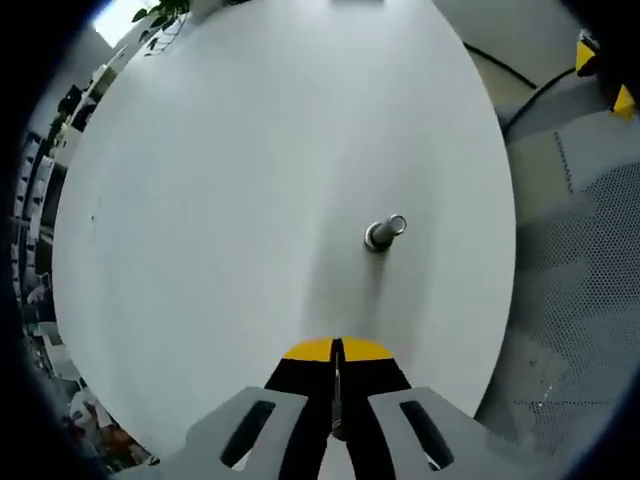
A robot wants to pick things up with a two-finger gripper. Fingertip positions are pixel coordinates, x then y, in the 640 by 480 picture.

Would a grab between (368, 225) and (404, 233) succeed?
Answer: Yes

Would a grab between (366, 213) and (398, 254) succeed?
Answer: Yes

